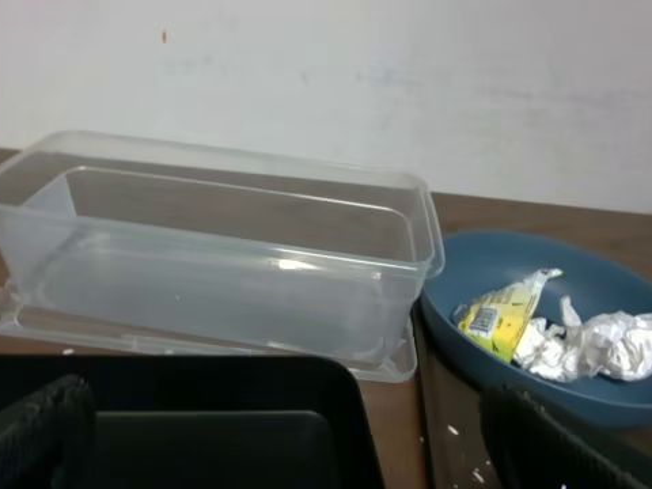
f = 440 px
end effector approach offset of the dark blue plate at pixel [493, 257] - 30.3 centimetres
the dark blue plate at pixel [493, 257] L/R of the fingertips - Right
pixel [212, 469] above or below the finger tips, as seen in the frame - Below
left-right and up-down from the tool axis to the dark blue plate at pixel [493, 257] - 19.8 centimetres right; 12.3 centimetres down
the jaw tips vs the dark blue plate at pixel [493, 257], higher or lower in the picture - Lower
